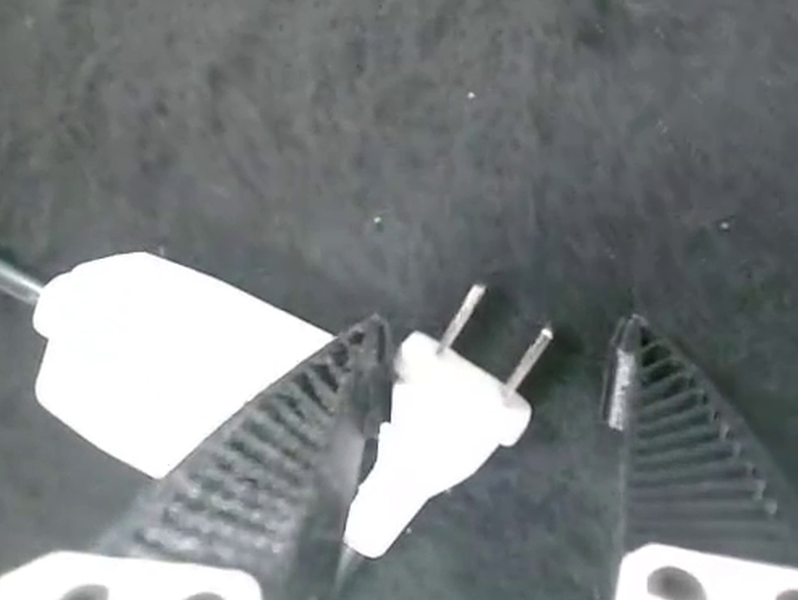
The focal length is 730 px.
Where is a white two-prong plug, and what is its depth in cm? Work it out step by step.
Pixel: (456, 413)
Endpoints: (392, 411), (504, 446)
Size in pixels = √((504 - 392)² + (446 - 411)²) = 117 px
Real size ≈ 2.1 cm
Distance = focal length · real size / size in pixels = 730 · 2.1 / 117 = 13.1 cm
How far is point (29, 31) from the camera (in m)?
0.132
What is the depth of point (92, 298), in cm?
13.8
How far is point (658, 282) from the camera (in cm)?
11.9
